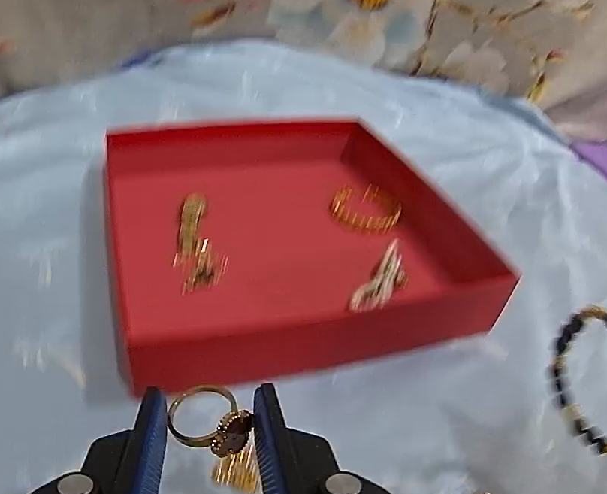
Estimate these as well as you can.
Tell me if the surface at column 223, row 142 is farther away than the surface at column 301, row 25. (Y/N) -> N.
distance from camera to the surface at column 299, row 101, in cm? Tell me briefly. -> The depth is 48.9 centimetres.
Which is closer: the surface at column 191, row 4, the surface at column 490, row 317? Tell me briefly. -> The surface at column 490, row 317 is nearer.
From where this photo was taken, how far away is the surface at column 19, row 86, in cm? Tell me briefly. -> Close to 45.9 centimetres.
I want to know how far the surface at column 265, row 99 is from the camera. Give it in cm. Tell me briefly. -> Approximately 48.3 centimetres.
